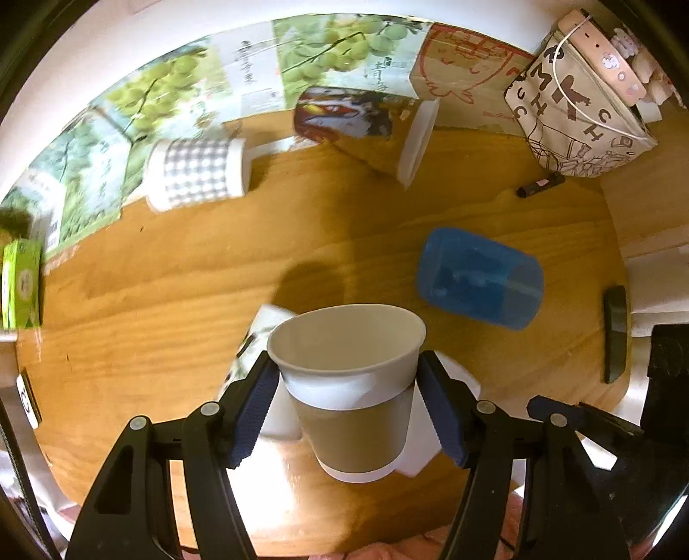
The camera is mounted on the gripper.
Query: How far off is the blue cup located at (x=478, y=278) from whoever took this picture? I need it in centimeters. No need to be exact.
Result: Somewhere near 18 cm.
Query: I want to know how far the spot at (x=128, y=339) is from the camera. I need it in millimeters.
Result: Its depth is about 209 mm.
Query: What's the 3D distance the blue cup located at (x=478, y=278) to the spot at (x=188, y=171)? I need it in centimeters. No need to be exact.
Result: Somewhere around 24 cm.
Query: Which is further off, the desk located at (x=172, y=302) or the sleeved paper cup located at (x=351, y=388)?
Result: Looks like the desk.
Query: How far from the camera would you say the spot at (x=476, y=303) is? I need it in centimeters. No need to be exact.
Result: Estimated at 19 cm.
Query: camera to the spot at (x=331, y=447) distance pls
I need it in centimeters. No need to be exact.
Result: 11 cm.
